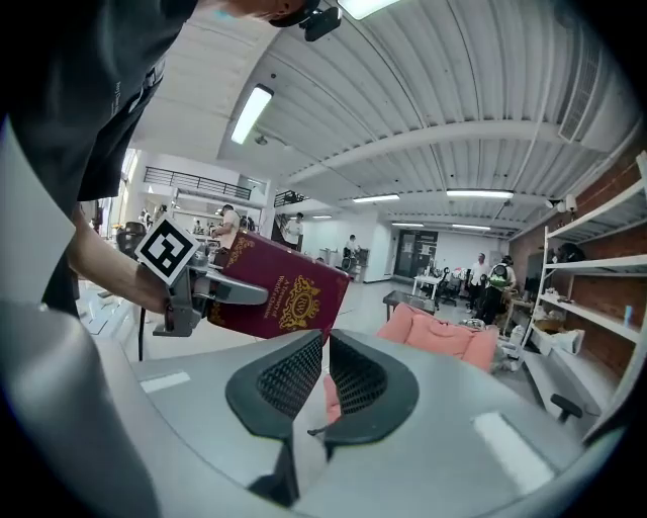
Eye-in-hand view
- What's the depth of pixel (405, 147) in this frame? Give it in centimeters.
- 169.7 centimeters from the camera.
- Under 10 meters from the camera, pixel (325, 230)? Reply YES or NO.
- YES
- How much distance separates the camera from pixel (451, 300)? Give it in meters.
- It's 3.902 meters away.
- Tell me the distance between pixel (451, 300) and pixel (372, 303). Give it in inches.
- Looks like 113.1 inches.
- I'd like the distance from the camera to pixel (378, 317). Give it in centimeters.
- Its depth is about 272.7 centimeters.
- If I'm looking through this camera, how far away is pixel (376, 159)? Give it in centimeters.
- Close to 245.2 centimeters.
